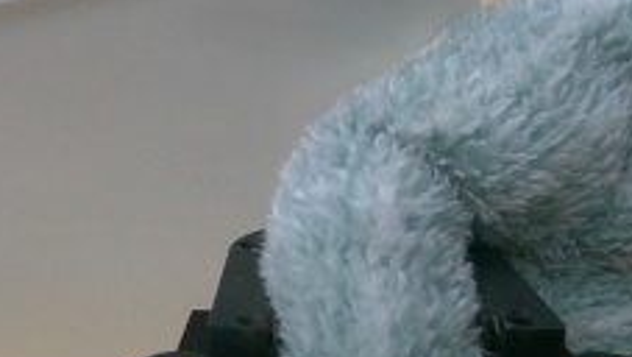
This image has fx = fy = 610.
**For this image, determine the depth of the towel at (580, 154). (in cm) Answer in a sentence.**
From the lens, the towel at (580, 154) is about 7.8 centimeters away.

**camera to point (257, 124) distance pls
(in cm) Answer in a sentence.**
Seen from the camera, point (257, 124) lies at a depth of 9.9 centimeters.

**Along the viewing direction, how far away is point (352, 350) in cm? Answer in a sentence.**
By my estimate, point (352, 350) is 6.7 centimeters from the camera.

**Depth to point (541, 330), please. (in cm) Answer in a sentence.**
From the viewpoint of this photo, point (541, 330) is 7.0 centimeters away.

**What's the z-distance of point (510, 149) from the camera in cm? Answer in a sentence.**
The estimated depth of point (510, 149) from the camera is 7.8 centimeters.

